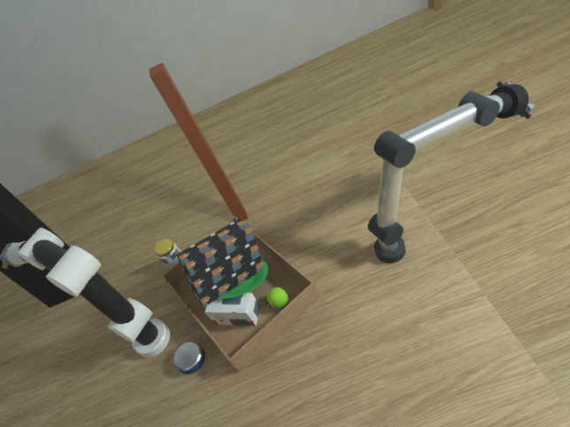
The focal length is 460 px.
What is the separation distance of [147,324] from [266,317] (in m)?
0.340

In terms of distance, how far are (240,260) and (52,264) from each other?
47.7 centimetres

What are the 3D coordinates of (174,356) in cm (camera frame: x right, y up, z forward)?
(-31.0, -40.0, 127.8)

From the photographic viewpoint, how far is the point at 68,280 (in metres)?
1.048

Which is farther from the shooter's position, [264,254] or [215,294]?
[264,254]

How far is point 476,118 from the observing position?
3.654 feet

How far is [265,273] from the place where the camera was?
4.372 feet

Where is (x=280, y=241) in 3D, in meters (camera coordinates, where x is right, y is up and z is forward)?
(-0.016, -0.090, 1.475)

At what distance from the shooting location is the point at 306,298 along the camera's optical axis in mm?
1261

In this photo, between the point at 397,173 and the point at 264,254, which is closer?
the point at 397,173

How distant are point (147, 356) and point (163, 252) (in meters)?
0.320

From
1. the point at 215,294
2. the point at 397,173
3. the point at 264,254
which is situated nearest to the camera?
the point at 397,173

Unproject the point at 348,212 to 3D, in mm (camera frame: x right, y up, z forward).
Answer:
(203, 4, 1468)

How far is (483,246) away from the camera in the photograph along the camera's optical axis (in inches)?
86.60

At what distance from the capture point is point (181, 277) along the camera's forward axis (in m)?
1.479

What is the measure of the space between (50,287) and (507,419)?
2.168m

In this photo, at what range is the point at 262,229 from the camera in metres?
1.531

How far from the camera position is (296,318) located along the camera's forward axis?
1275mm

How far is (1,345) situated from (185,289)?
691 millimetres

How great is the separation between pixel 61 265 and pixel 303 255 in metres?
0.676

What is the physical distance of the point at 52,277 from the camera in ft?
3.419

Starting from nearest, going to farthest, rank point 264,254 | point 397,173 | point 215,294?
1. point 397,173
2. point 215,294
3. point 264,254
